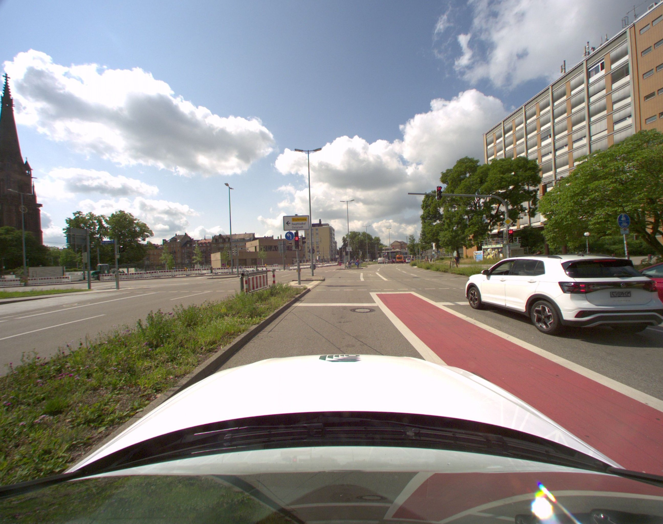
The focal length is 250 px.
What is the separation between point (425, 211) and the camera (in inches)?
2114

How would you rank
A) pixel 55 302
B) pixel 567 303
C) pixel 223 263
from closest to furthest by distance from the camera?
pixel 567 303 → pixel 55 302 → pixel 223 263

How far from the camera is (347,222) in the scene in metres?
44.8

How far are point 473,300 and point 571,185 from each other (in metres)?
12.3

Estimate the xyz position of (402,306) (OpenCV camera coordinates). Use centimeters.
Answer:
(216, 149, 806)

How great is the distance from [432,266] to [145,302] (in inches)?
1222

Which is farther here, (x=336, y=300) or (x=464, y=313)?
(x=336, y=300)

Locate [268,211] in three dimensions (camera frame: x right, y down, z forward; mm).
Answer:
(-4310, -3065, 15834)

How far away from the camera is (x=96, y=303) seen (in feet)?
35.0

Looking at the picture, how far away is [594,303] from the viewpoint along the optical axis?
443 centimetres

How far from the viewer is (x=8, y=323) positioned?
7.17 meters

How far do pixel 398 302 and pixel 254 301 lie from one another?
4.93 metres

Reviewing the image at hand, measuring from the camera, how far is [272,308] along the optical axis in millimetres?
7240

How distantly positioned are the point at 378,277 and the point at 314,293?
1132cm

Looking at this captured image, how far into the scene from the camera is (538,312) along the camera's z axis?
17.1ft

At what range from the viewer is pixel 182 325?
5.26 m

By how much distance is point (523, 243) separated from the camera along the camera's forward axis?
134ft

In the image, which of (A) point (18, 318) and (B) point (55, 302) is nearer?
(A) point (18, 318)

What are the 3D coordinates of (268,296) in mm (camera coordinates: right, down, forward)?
(-2567, 1345, 9367)

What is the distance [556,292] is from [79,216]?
355 ft

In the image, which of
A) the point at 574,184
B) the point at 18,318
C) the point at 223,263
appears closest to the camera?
the point at 18,318

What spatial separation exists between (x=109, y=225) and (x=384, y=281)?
94.5 metres

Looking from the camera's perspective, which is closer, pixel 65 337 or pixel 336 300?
pixel 65 337
